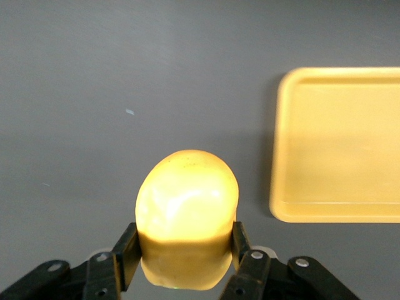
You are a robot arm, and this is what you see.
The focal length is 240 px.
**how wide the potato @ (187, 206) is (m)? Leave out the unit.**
0.061

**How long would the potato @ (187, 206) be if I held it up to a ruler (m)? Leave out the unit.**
0.089

